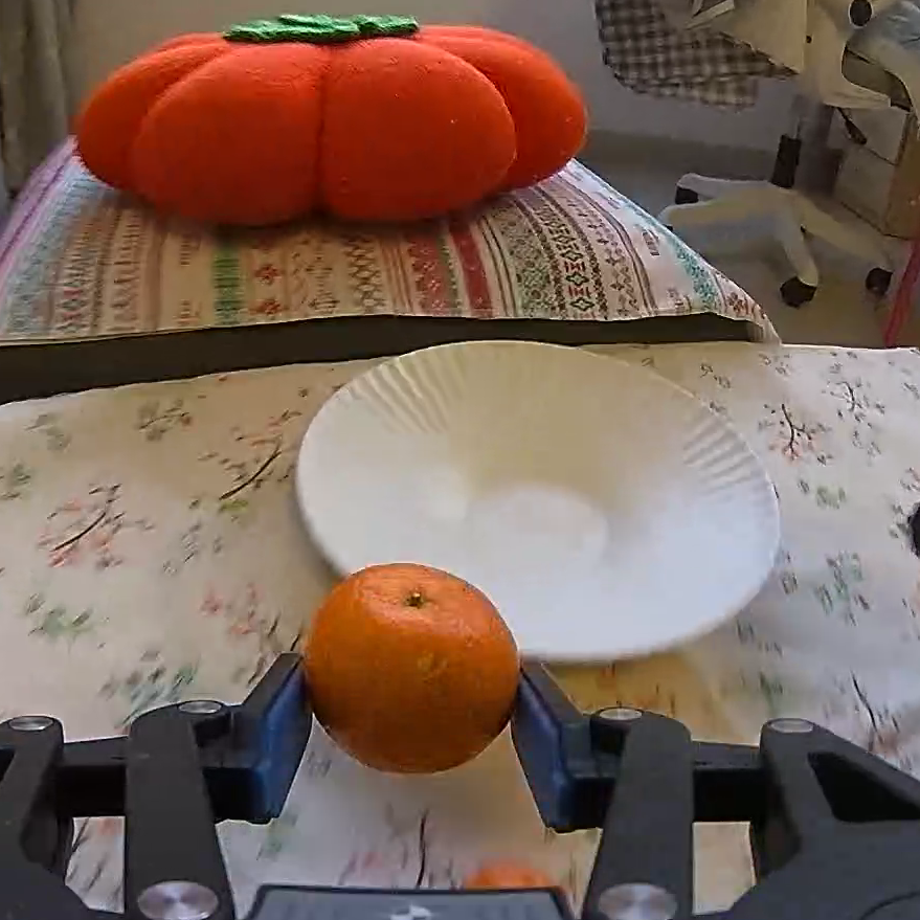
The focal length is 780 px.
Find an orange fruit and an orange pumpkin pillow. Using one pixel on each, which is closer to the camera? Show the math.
Orange fruit: at (411, 660), depth ~ 12.5 cm
Orange pumpkin pillow: at (354, 117), depth ~ 41.0 cm
Compare the depths: 12.5 < 41.0
Closer: orange fruit
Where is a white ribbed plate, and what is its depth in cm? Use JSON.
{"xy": [568, 481], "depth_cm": 37.8}
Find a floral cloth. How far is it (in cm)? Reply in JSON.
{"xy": [104, 557], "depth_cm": 33.1}
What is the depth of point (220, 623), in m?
0.307
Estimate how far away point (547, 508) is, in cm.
36.6
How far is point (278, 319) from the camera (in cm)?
43.2
